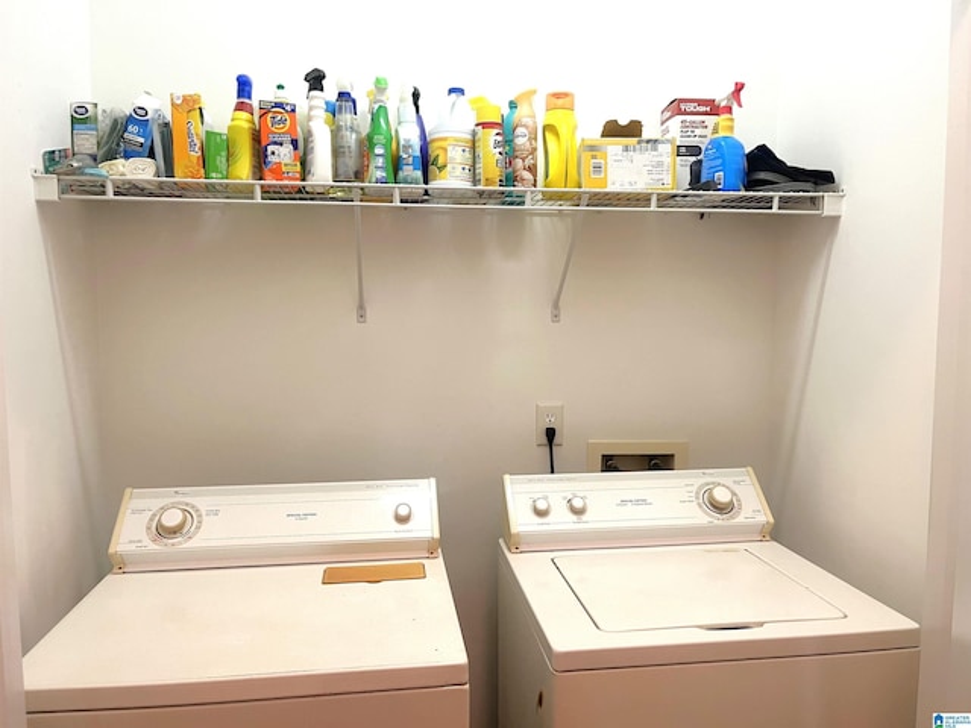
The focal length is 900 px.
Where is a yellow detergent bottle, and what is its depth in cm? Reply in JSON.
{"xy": [243, 134], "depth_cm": 211.7}
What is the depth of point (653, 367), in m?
2.56
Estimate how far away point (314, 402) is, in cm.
243.3
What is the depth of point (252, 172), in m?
2.14
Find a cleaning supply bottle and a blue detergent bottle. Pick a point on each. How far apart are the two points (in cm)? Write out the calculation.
Cleaning supply bottle: at (317, 131), depth ≈ 211.6 cm
Blue detergent bottle: at (725, 149), depth ≈ 220.4 cm
Offset across the image ≈ 98.6 cm
Depth offset = 220.4 − 211.6 = 8.8 cm
Total distance = √(offset across the image² + depth offset²) = √(98.6² + 8.8²) = 99.0 cm
